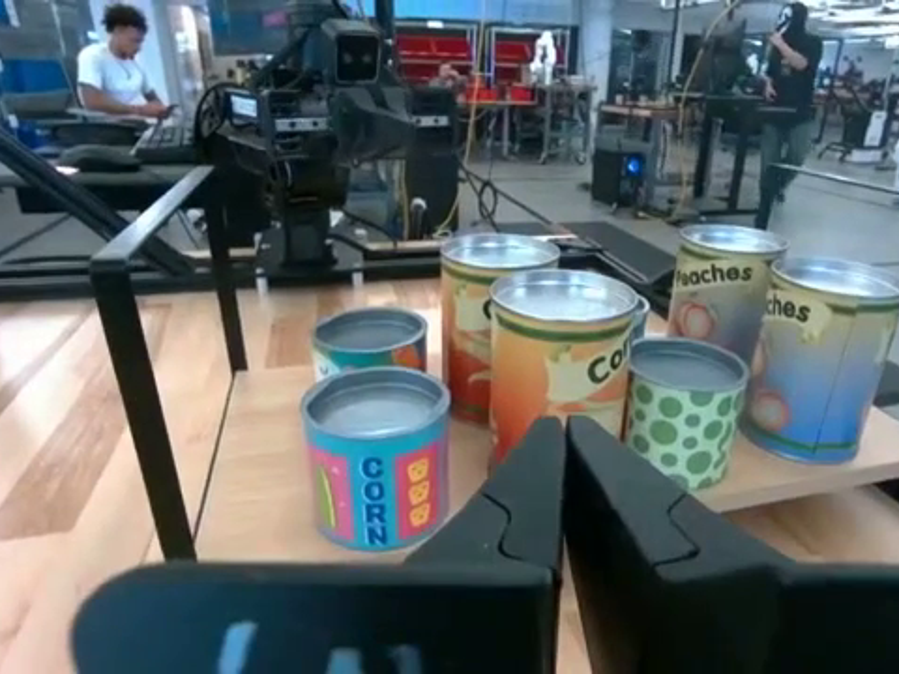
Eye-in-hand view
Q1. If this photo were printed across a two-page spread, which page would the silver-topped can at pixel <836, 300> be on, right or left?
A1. right

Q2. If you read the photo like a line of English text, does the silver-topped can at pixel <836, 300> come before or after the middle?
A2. after

